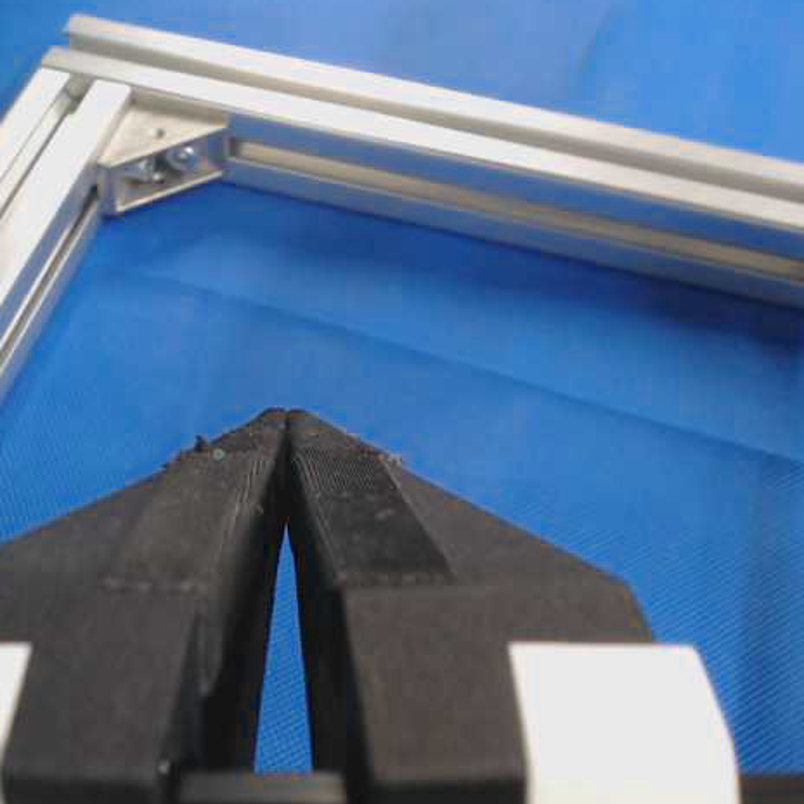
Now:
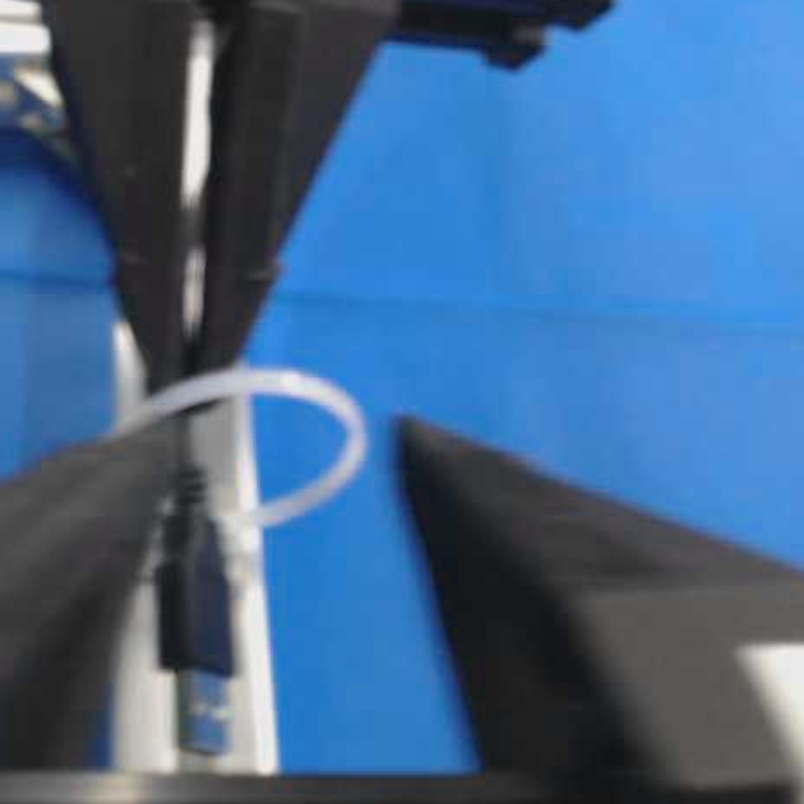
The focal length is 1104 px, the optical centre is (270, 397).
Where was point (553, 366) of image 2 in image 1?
out of view
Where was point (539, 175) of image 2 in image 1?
out of view
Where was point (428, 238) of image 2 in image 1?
out of view
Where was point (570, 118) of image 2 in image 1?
out of view
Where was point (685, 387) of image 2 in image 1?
out of view
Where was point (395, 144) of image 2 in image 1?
out of view
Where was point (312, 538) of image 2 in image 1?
out of view
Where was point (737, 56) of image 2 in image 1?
out of view
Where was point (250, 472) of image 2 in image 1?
out of view
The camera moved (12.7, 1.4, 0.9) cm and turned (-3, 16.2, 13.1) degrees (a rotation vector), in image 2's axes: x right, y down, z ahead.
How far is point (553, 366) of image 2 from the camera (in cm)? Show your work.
In image 1: out of view, so can't triangulate
Depth ≈ 30.4 cm
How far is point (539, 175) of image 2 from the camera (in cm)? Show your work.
In image 1: out of view, so can't triangulate
Depth ≈ 35.1 cm
